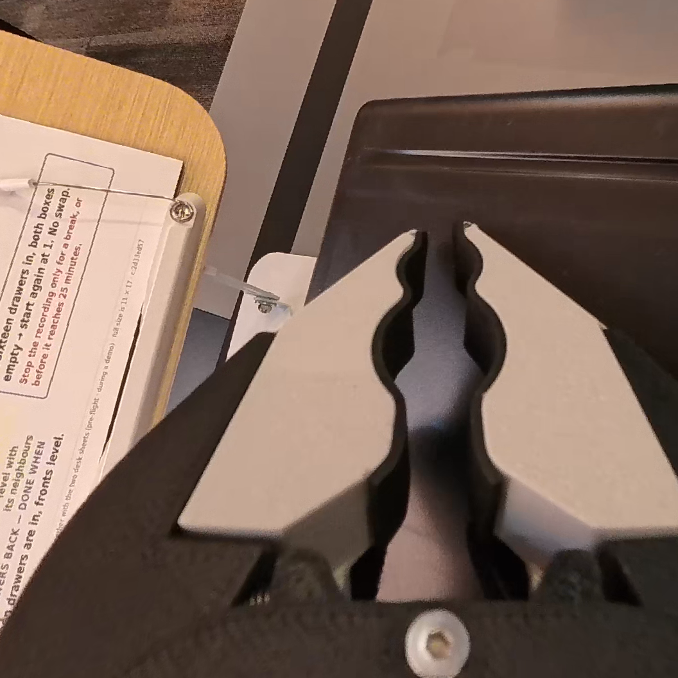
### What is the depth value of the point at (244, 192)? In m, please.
0.542 metres

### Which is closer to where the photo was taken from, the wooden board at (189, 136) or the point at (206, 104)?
the wooden board at (189, 136)

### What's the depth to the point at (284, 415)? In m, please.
0.083 metres

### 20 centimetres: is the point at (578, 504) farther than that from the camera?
no

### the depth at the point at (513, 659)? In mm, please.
49 millimetres

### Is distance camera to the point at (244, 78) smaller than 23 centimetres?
no

